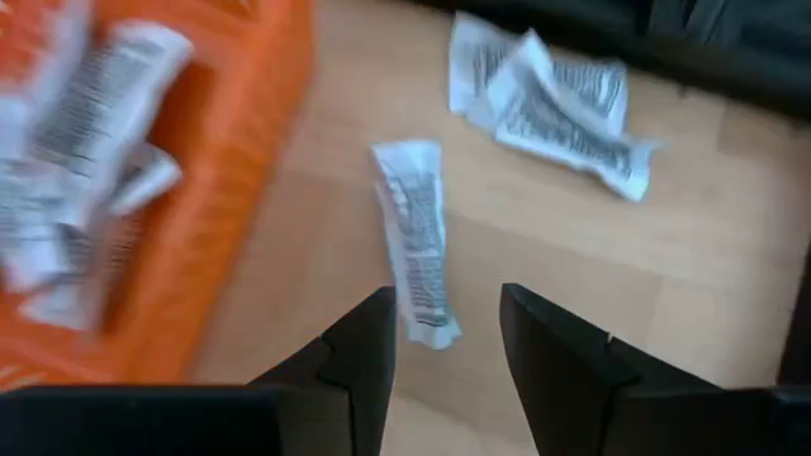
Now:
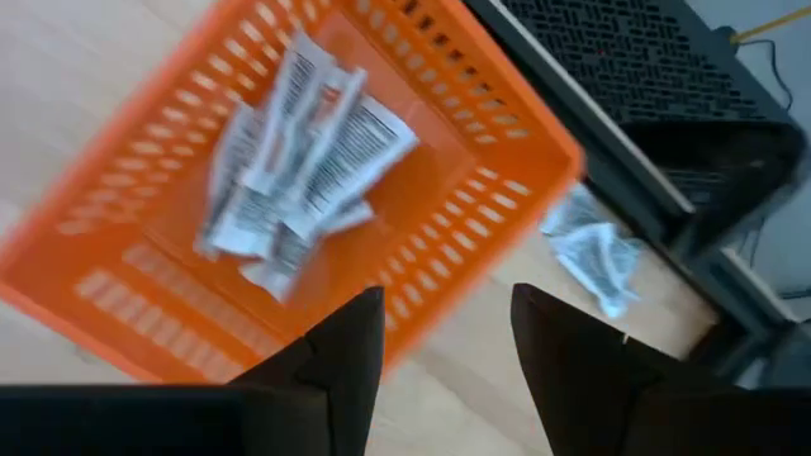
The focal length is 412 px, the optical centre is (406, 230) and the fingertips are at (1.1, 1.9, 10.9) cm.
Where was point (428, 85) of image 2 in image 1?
out of view
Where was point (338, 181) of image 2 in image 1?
[98, 128]
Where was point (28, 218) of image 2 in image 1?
out of view
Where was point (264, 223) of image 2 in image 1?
[21, 225]
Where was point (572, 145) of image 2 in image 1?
out of view
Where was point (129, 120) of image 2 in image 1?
out of view
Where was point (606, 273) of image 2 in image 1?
[579, 121]
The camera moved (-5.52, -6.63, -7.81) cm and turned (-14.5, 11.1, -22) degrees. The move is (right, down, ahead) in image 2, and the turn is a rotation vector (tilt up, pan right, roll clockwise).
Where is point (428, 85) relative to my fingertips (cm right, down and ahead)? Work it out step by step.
In image 1: out of view, so can't triangulate
Depth by eye ≈ 16.2 cm
Right of the camera = (x - centre x) · depth / focal length = (428 - 406) · 16.2 / 412 = 0.9 cm
Down from the camera = (y - centre y) · depth / focal length = (85 - 230) · 16.2 / 412 = -5.7 cm
Offset = (right, down, depth) - fingertips = (0.9, -5.7, 16.2) - (1.1, 1.9, 10.9) = (-0.2, -7.6, 5.3) cm
If I closed now, would that point be between the fingertips? no
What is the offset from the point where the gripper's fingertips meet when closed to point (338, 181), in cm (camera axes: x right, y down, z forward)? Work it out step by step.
In image 1: (98, 128)
Lens distortion: small
Corrected for the turn = (98, 128) rotated by (14.5, -11.1, 22) degrees = (-4, -201)
Disparity in y = -201 - 181 = -382 px
Pixels from centre = -201 - 230 = -431 px
Depth = (focal length · move down - pixels from centre · move ahead) / disparity = (412 · (-6.63) - (-431) · (-7.81)) / (-382) = (-2731.56 - 3366.11) / (-382) = -6097.67 / (-382) = 16.0 cm
Right of the camera = (x - centre x) · depth / focal length = (338 - 406) · 16.0 / 412 = -2.6 cm
Down from the camera = (y - centre y) · depth / focal length = (181 - 230) · 16.0 / 412 = -1.9 cm
Offset = (right, down, depth) - fingertips = (-2.6, -1.9, 16.0) - (1.1, 1.9, 10.9) = (-3.7, -3.8, 5.1) cm
If I closed now, would that point be between the fingertips? no
